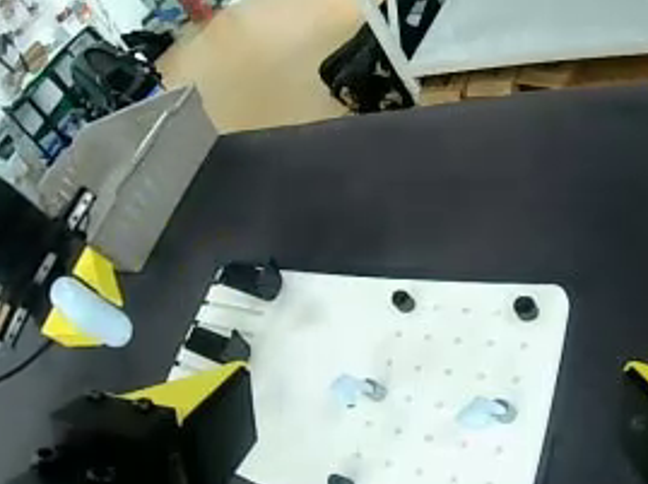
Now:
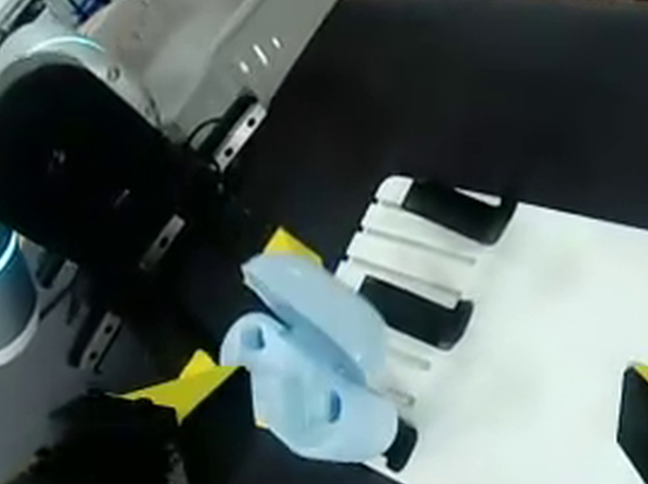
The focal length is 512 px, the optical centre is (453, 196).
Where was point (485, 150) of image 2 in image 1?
[284, 243]
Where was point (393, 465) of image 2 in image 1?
hidden
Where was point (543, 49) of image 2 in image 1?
[332, 162]
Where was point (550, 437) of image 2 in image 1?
[298, 430]
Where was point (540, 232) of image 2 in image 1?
[304, 293]
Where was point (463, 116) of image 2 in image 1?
[275, 221]
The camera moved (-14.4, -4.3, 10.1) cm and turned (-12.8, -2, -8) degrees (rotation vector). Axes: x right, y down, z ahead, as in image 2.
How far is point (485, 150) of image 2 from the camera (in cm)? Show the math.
Match in image 1: (284, 243)
Lens distortion: too large to triangulate
Estimated depth ≈ 31.1 cm
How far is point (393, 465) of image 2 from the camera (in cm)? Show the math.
Match in image 1: hidden, so can't triangulate
Estimated depth ≈ 19.7 cm
